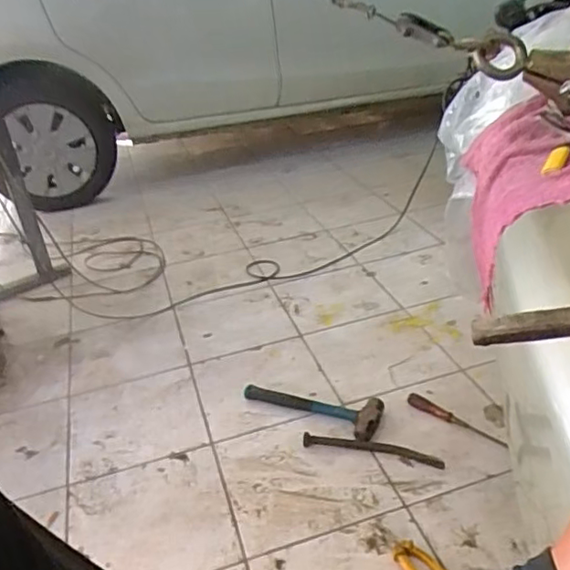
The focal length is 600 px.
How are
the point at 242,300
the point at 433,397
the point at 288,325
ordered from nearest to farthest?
the point at 433,397, the point at 288,325, the point at 242,300

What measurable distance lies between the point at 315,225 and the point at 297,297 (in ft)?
1.903

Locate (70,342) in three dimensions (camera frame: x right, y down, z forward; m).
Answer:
(-0.664, 0.177, 1.861)

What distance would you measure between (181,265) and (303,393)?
101.4 cm

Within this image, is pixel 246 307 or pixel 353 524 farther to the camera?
pixel 246 307

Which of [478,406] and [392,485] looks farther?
[478,406]

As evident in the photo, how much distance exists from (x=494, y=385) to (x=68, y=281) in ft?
4.787

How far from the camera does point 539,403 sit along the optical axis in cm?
127.4

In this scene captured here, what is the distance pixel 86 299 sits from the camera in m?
2.052

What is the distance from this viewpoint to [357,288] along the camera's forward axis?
75.07 inches

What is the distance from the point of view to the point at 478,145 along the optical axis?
98.2 centimetres

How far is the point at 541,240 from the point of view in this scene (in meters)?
0.725

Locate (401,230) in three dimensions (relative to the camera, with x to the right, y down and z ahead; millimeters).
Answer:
(452, -211, 2330)

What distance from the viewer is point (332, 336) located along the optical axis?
1.698 meters

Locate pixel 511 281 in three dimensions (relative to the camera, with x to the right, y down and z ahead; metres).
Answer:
(0.293, -0.004, 0.774)

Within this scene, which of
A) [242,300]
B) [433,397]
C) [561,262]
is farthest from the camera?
[242,300]

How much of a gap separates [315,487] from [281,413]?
0.241 meters

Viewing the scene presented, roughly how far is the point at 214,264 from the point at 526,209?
165.3cm

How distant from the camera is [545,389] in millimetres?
1284

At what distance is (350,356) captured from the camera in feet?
5.236

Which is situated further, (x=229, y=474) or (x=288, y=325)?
(x=288, y=325)

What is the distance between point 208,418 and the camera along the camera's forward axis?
1.426 meters

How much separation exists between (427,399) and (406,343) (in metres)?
0.256
